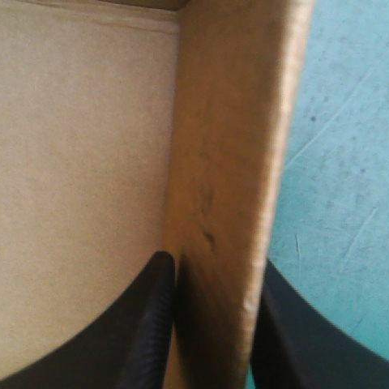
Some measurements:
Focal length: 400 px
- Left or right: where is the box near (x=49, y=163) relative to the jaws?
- left
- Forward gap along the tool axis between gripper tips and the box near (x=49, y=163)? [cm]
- 5.9 cm
